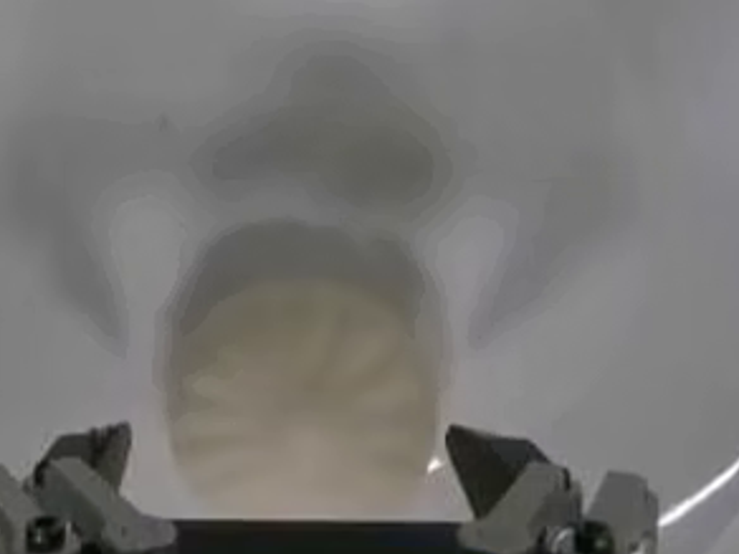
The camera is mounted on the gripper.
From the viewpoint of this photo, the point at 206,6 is 25.5cm away.
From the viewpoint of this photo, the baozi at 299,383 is 25.7cm away.
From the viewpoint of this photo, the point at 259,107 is 26.1cm away.
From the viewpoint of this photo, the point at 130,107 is 25.3cm away.
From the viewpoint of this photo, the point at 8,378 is 24.9cm away.
